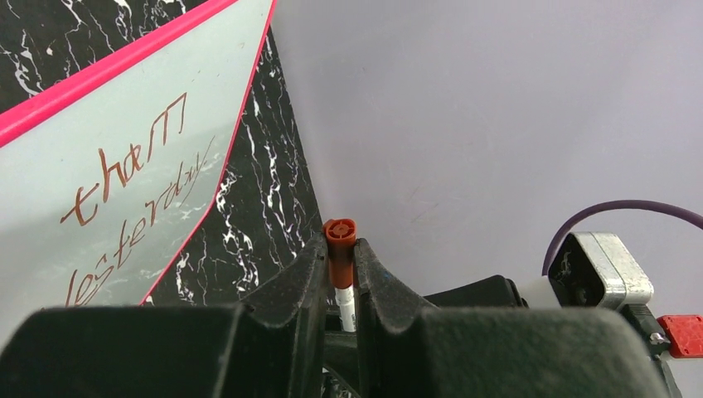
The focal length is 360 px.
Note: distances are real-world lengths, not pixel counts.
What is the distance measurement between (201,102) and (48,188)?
0.120 m

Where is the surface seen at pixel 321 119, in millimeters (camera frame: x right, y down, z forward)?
(-48, -167, 727)

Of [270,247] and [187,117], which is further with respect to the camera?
[270,247]

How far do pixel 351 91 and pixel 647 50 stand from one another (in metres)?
0.447

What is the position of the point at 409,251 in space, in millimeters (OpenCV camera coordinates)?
(123, 94, 689)

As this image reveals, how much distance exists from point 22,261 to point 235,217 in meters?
0.388

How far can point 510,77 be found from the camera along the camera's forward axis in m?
0.560

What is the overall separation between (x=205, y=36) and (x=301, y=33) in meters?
0.587

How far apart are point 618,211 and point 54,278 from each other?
646 mm

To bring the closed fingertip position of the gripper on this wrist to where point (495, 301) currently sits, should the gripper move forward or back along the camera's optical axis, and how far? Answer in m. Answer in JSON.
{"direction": "forward", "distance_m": 0.051}

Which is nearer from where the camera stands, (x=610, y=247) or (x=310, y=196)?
(x=610, y=247)

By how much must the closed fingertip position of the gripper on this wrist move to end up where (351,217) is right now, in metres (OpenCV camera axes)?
(0.015, 0.013, 0.584)

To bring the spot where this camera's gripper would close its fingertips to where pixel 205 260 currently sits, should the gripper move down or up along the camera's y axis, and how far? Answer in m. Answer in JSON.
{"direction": "down", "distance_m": 0.058}

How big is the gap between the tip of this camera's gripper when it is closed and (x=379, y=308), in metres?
0.075

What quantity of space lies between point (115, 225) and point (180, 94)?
81 mm

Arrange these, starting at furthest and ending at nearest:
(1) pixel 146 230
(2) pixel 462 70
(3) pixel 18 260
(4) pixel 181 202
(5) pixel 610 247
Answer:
(2) pixel 462 70 > (4) pixel 181 202 > (1) pixel 146 230 > (5) pixel 610 247 > (3) pixel 18 260

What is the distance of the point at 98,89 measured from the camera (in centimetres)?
12.7

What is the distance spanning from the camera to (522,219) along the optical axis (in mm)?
585

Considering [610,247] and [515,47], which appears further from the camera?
[515,47]

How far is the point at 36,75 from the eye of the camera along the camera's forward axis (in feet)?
1.092

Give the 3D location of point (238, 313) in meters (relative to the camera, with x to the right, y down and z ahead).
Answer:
(-0.012, 0.013, 0.042)

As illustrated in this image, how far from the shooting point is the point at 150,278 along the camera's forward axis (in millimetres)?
339

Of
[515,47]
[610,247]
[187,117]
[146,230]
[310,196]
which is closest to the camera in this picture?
[610,247]

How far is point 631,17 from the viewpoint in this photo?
18.97 inches

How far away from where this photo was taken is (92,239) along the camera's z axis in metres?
0.181

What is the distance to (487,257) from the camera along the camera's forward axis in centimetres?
62.4

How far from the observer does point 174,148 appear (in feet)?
0.747
